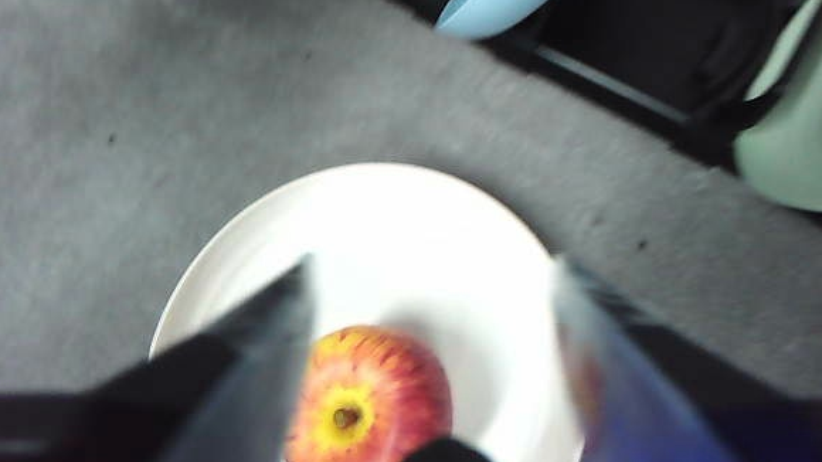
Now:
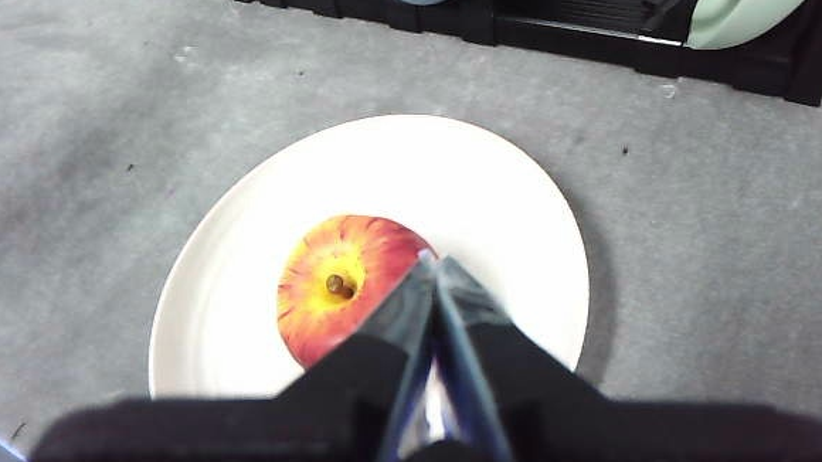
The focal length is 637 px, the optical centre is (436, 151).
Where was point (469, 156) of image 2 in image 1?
[486, 232]
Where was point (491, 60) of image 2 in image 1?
[521, 92]
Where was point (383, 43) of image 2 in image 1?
[404, 36]
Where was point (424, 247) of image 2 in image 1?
[436, 378]
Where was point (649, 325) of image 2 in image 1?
hidden
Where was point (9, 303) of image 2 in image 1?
out of view
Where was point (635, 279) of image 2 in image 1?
hidden
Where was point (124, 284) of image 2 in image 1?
[109, 287]
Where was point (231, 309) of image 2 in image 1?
hidden
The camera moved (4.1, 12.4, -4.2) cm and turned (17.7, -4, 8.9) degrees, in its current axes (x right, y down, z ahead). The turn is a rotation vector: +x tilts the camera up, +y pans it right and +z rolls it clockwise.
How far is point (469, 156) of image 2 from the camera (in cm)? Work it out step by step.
Same point in image 1: (486, 232)
Lens distortion: small
Without the rotation = (486, 232) rotated by (-17.7, 4, -8.9) degrees = (568, 435)
Shift in y = 435 - 156 = 279 px
Pixels from centre = 435 - 151 = 284 px
Depth = (focal length * move down - pixels from centre * move ahead) / shift = (637 * 12.4 - 284 * (-4.2)) / 279 = (7898.8 - (-1192.8)) / 279 = 9091.6 / 279 = 32.6 cm
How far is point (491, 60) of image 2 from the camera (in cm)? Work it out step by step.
Same point in image 1: (521, 92)
Lens distortion: small
Without the rotation = (521, 92) rotated by (-17.7, 4, -8.9) degrees = (574, 274)
Shift in y = 274 - 60 = 214 px
Pixels from centre = 274 - 151 = 123 px
Depth = (focal length * move down - pixels from centre * move ahead) / shift = (637 * 12.4 - 123 * (-4.2)) / 214 = (7898.8 - (-516.6)) / 214 = 8415.4 / 214 = 39.3 cm
